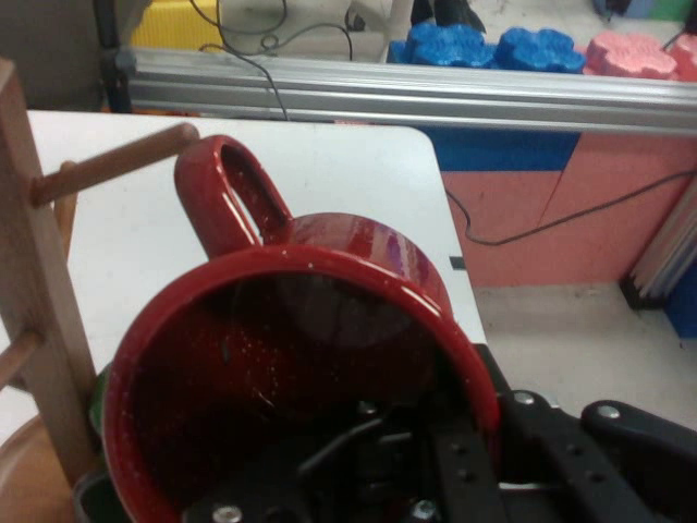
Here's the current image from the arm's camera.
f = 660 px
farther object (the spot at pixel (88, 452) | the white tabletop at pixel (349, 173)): The white tabletop at pixel (349, 173)
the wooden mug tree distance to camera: 10.6 inches
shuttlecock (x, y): No shuttlecock in view
